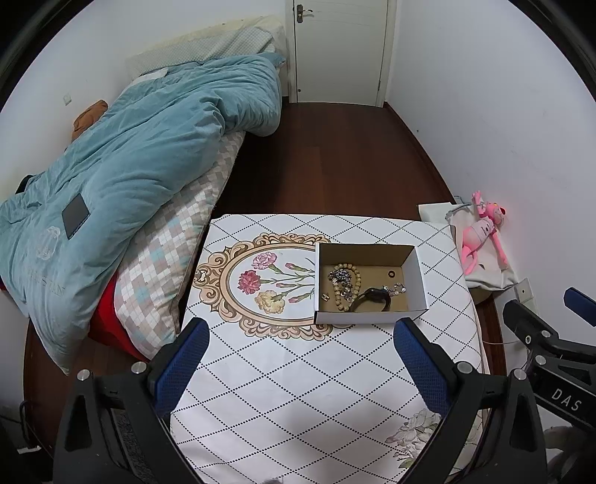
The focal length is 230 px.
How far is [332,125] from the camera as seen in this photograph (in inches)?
61.98

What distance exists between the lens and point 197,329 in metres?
0.097

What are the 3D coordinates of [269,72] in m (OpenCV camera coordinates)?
(-0.187, -1.113, 1.073)

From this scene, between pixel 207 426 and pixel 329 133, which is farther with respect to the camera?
pixel 329 133

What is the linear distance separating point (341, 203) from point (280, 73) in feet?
4.942

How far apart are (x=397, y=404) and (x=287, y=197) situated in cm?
103.7

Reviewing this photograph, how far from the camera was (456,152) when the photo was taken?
0.935m

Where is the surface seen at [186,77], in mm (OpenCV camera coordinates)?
(-762, -1183, 1055)

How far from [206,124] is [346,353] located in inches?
23.86

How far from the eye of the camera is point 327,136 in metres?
1.470

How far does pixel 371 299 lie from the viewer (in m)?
0.388

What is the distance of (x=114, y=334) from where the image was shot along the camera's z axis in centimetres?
35.1

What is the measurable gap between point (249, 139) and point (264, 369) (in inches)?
61.10

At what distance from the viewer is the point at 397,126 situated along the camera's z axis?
1610 millimetres

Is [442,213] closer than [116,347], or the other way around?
[116,347]

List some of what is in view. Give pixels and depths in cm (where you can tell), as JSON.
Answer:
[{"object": "small dark ring", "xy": [390, 274]}, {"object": "open white cardboard box", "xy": [418, 277], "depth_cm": 34.2}, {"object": "teal duvet", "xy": [130, 168], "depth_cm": 36.3}, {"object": "wooden bead bracelet", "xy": [355, 277]}, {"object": "tiny earring", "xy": [325, 297], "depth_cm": 39.0}, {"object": "pink plush toy", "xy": [480, 231], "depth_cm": 68.6}]

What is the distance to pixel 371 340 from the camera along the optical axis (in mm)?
351

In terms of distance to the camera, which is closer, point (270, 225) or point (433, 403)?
point (433, 403)
